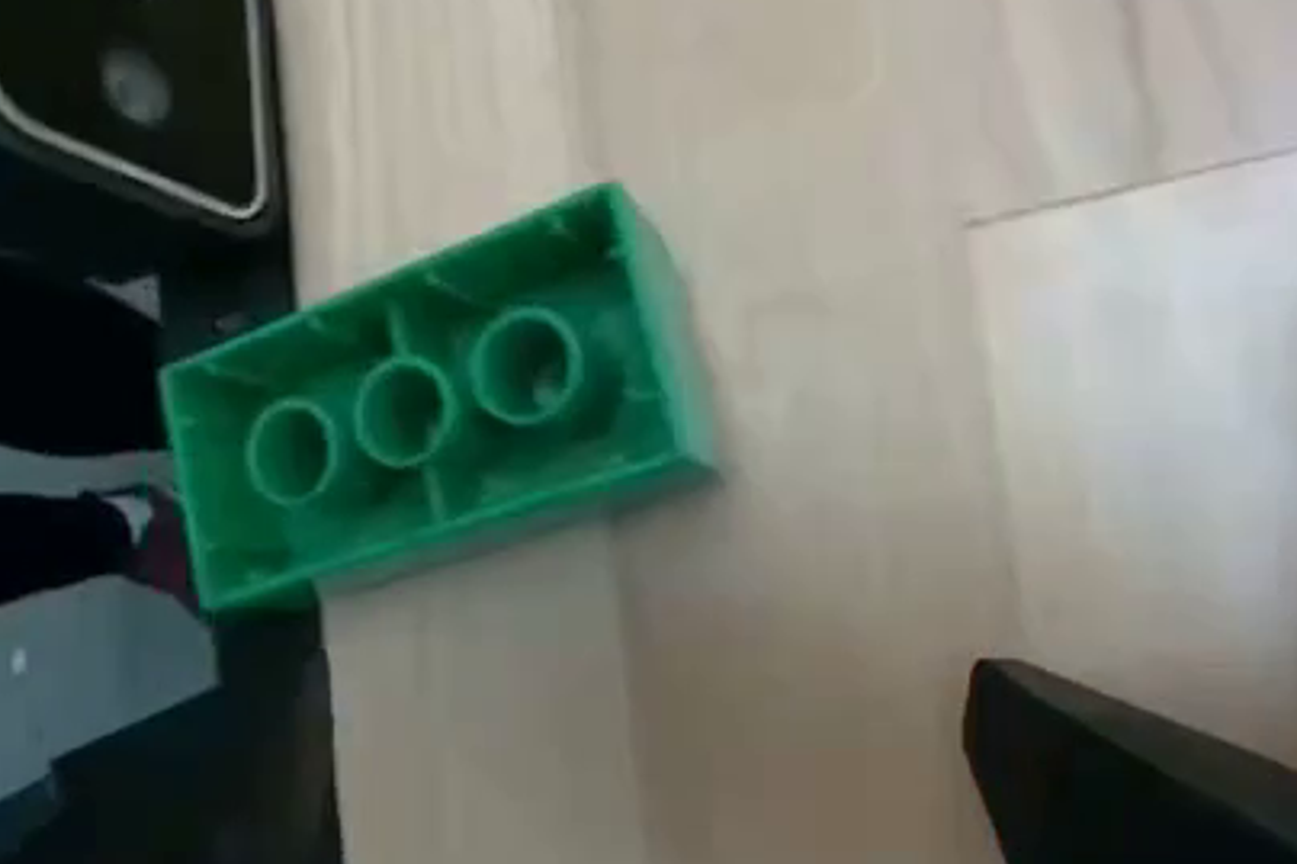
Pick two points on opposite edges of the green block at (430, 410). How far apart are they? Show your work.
Physical span ≈ 3.3 cm
Edges: (389, 273), (471, 543)
Apparent span = √((471 - 389)² + (543 - 273)²) = 282 px
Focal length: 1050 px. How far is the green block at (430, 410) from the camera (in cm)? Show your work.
Depth = focal length × physical span / apparent span = 1050 × 3.3 / 282 = 12.3 cm
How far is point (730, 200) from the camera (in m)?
0.13
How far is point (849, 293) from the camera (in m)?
0.12
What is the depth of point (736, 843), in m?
0.12
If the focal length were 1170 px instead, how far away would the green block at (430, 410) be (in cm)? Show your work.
Depth = focal length × physical span / apparent span = 1170 × 3.3 / 282 = 13.7 cm
